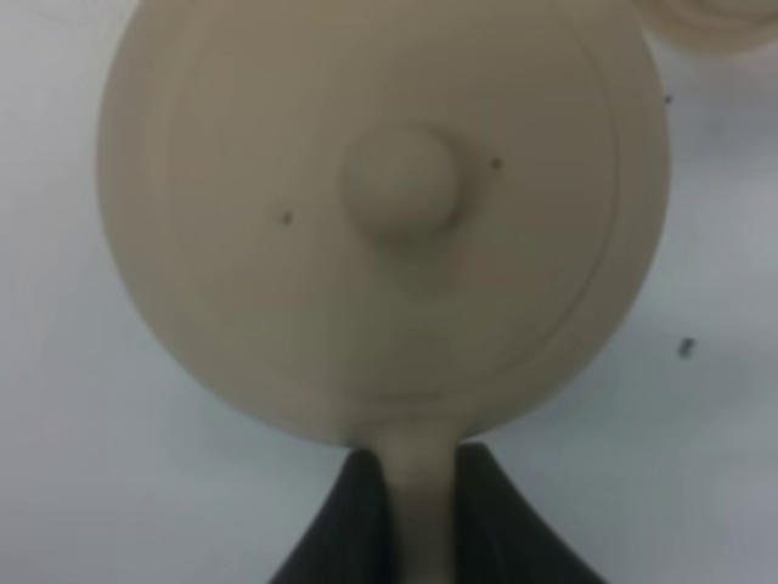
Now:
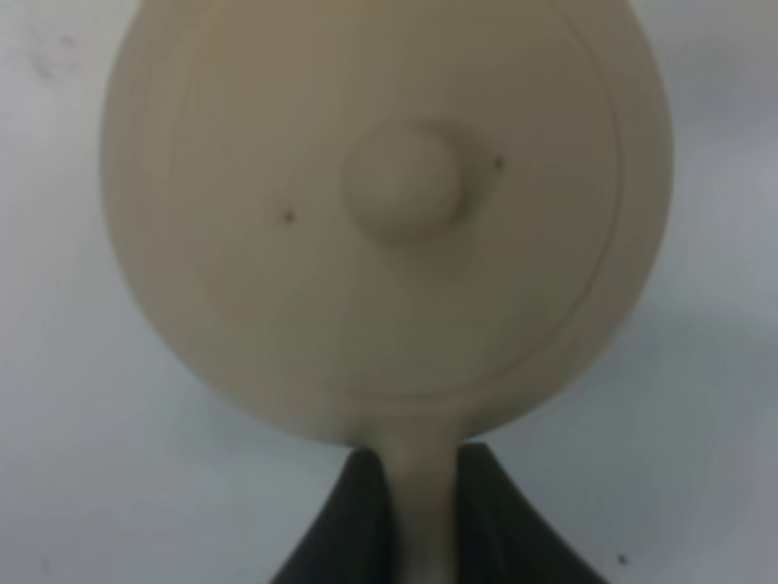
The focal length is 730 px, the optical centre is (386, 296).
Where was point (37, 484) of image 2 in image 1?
[176, 541]
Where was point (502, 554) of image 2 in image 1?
on the gripper
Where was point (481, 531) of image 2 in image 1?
on the gripper
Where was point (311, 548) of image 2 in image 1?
on the gripper
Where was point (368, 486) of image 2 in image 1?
on the gripper
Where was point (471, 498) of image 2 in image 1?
on the gripper
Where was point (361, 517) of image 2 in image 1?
on the gripper
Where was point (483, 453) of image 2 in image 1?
on the gripper
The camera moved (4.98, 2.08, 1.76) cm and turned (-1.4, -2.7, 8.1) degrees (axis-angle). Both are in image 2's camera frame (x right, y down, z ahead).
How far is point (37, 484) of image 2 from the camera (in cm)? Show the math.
Same point in image 1: (176, 541)
Lens distortion: small
Without the rotation = (176, 541) rotated by (1.4, 2.7, -8.1) degrees = (249, 543)
Parallax in x = 249 - 37 = 212 px
Pixels from centre = 249 - 386 = -137 px
Depth = (focal length × move right - pixels from centre × move ahead) / parallax = (730 × 4.98 - (-137) × 1.76) / 212 = (3635.4 - (-241.12)) / 212 = 3876.52 / 212 = 18.3 cm
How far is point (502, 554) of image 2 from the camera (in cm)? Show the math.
Same point in image 1: it moves with the camera, so can't triangulate
Depth by eye ≈ 8.4 cm
